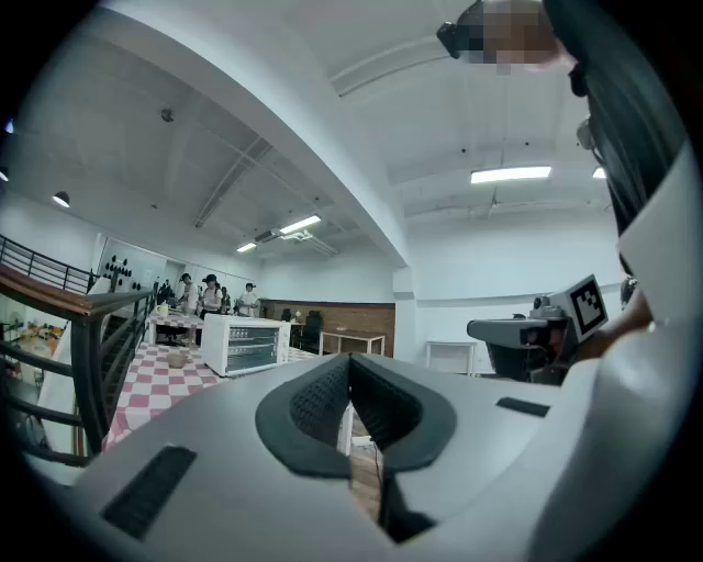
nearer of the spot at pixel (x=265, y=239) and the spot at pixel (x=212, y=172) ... spot at pixel (x=212, y=172)
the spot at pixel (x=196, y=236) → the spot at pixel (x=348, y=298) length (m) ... 5.09
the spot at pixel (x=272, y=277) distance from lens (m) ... 5.44
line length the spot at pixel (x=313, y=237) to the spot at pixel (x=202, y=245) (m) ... 3.91
